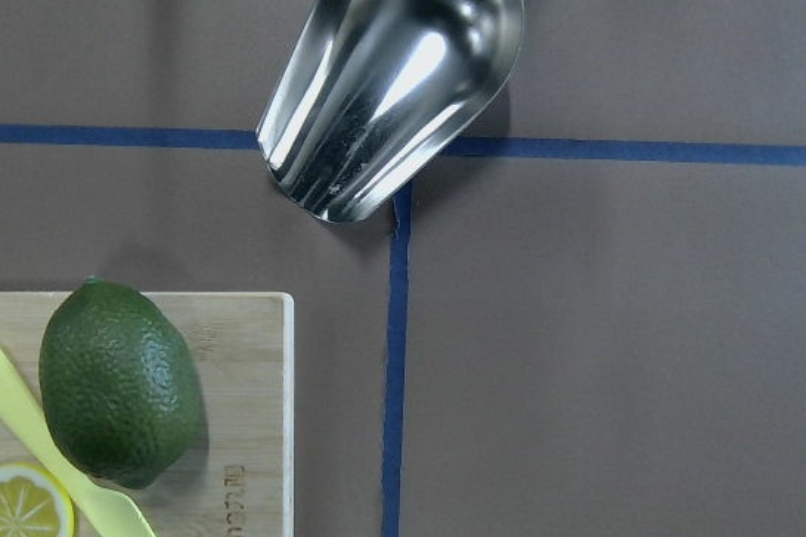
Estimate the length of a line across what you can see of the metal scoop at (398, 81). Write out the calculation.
Actual size ≈ 9.1 cm
Edge pixels: (302, 34), (471, 118)
Size in the image = √((471 − 302)² + (118 − 34)²) = 189 px
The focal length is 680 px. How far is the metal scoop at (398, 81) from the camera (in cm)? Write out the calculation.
Distance = focal length × actual size ÷ size in the image = 680 × 9.1 ÷ 189 = 32.7 cm
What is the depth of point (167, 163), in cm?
36.0
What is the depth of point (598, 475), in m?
0.348
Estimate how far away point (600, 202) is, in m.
0.351
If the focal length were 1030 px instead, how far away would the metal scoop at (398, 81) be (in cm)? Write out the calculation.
Distance = focal length × actual size ÷ size in the image = 1030 × 9.1 ÷ 189 = 49.6 cm
